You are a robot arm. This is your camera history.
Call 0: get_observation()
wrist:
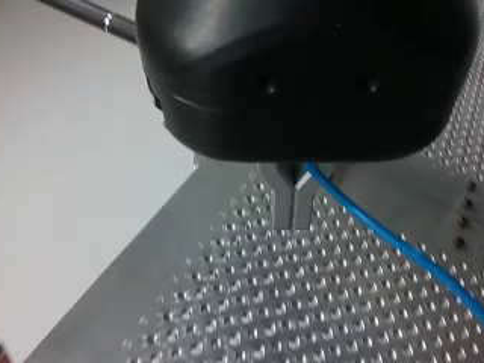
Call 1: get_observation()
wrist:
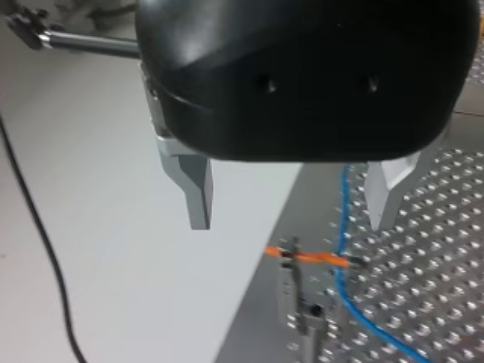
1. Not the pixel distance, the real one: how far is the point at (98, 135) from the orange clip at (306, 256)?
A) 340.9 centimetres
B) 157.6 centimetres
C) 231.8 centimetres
B)
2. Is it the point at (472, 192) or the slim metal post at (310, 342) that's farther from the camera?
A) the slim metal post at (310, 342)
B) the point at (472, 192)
B)
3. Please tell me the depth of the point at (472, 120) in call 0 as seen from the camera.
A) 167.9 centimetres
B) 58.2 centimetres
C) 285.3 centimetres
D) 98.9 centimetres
B)
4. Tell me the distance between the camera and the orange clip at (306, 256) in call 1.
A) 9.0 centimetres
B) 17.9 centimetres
B)
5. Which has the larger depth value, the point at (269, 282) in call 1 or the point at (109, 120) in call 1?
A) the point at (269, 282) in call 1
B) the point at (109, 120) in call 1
B)
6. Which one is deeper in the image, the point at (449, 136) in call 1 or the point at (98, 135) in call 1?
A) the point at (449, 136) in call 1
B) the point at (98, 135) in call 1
B)
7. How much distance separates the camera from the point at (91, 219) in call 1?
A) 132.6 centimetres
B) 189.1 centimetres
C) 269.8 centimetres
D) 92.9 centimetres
A)
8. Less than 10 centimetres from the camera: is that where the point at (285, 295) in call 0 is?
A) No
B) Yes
A)
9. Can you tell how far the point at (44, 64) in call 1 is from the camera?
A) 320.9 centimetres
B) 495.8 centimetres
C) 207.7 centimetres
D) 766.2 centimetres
C)
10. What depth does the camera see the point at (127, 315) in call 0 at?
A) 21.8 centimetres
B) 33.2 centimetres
B)
